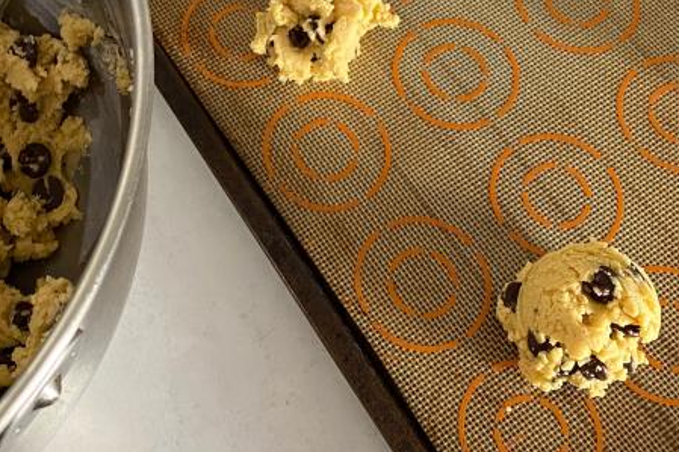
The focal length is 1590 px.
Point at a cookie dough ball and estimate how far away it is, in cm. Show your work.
Pixel: (579, 318)
Endpoints: (507, 337), (657, 298)
Apparent size = √((657 − 507)² + (337 − 298)²) = 155 px
Real size ≈ 4.6 cm
Distance = focal length × real size / apparent size = 1590 × 4.6 / 155 = 47.2 cm
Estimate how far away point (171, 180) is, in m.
0.51
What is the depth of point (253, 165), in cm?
50.7
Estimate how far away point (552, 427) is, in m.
0.47
